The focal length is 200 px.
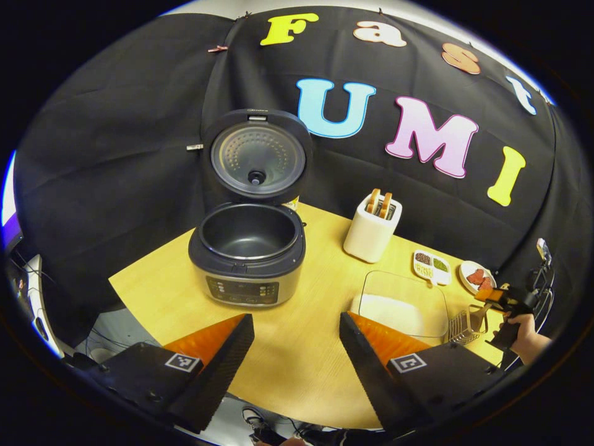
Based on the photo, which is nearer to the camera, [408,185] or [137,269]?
[137,269]

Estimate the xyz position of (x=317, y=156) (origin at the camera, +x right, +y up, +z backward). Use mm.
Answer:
(85, 319, -790)

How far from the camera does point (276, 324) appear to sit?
0.359 meters

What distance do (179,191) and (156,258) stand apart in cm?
58.6

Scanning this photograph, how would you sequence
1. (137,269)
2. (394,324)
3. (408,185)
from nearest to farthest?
(394,324) < (137,269) < (408,185)

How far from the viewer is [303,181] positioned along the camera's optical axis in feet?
1.437

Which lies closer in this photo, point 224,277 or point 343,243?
point 224,277

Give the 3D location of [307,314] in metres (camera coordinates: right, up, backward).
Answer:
(0.024, -0.229, -0.392)

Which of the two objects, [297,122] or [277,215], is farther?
[277,215]

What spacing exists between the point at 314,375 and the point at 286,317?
0.526 feet

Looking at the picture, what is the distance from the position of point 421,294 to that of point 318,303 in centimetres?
31.4

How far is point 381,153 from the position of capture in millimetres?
674

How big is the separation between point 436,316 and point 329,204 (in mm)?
659

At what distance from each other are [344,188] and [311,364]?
72.2cm

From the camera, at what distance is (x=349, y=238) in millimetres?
577

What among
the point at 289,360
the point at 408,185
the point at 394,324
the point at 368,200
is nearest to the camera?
the point at 289,360

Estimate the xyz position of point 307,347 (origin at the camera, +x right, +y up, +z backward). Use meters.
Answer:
(0.021, -0.278, -0.316)

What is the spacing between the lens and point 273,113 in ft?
0.978

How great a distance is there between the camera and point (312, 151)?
0.366 m

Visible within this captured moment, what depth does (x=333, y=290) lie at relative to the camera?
463 millimetres

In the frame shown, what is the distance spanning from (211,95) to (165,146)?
0.391 metres

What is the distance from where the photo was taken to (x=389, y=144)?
64.3 centimetres

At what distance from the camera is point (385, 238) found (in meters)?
0.511
